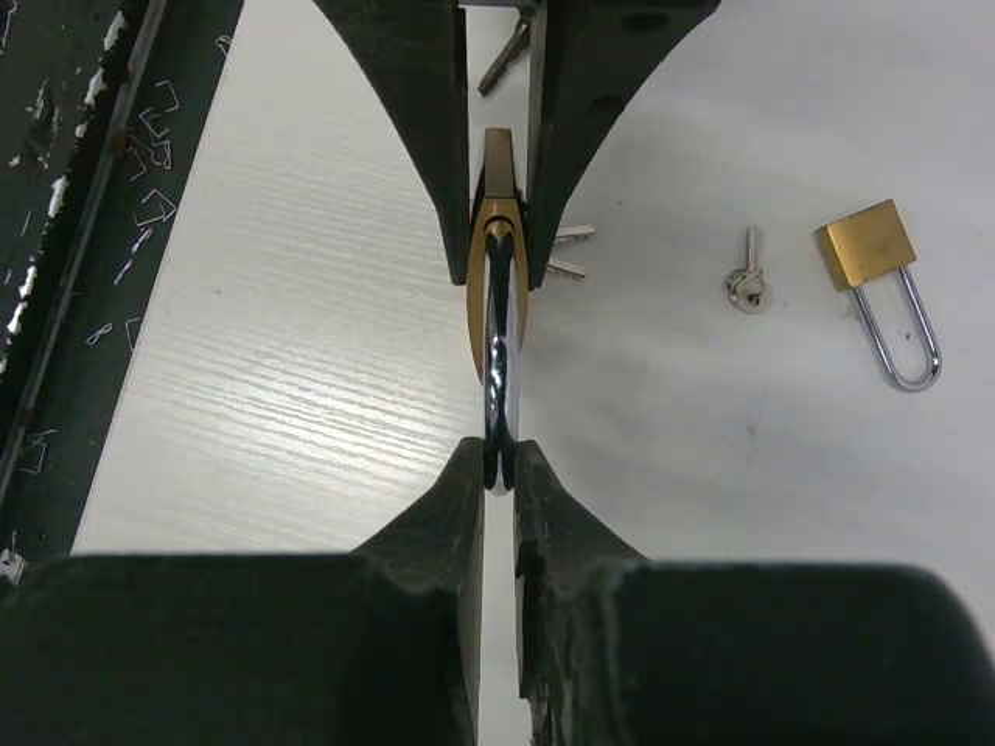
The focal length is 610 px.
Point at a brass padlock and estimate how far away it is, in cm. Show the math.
Pixel: (865, 247)
Opposite edges: (852, 214), (925, 387)
Size in the image = √((925 − 852)² + (387 − 214)²) = 188 px
Physical size ≈ 7.3 cm
Distance from the camera = focal length × physical size ÷ size in the image = 610 × 7.3 ÷ 188 = 23.7 cm
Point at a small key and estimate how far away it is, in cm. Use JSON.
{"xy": [516, 47], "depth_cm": 24.0}
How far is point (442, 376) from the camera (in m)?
0.232
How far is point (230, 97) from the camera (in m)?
0.239
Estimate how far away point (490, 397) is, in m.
0.142
